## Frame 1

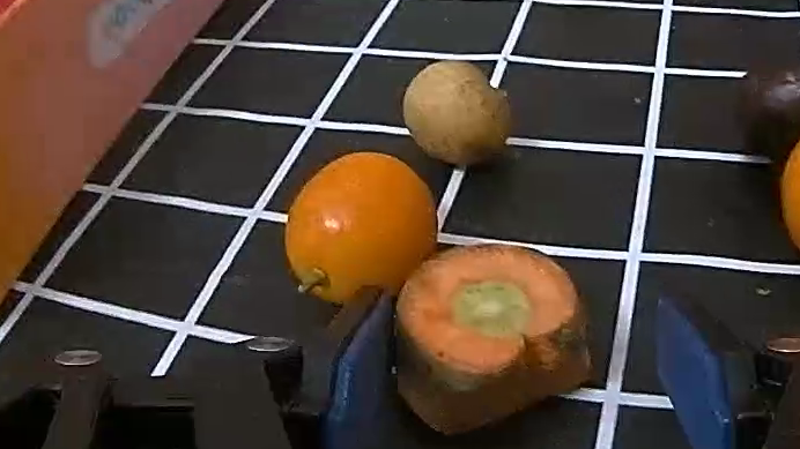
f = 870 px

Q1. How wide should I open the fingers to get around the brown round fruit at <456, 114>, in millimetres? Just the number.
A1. 28

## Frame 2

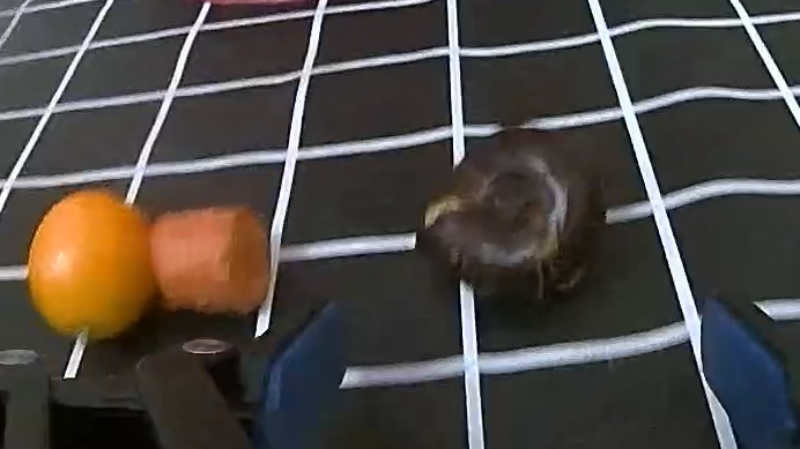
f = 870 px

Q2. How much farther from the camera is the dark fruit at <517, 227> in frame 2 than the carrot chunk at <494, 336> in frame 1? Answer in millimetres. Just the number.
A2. 33

